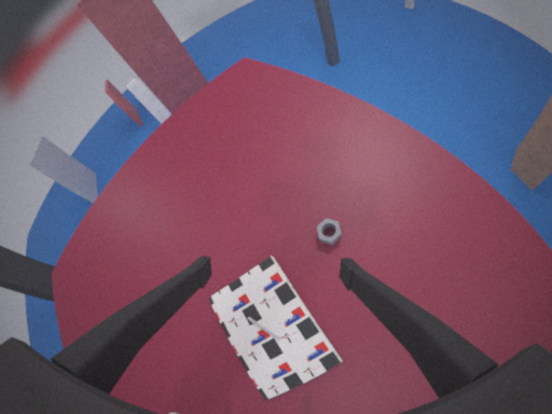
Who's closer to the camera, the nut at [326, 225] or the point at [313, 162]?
The nut at [326, 225] is closer to the camera.
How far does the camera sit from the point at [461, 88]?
The depth is 1092 mm.
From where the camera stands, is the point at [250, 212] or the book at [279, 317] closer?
The book at [279, 317] is closest.
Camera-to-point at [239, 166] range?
Roughly 434 mm.
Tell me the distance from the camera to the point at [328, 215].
About 339 mm.
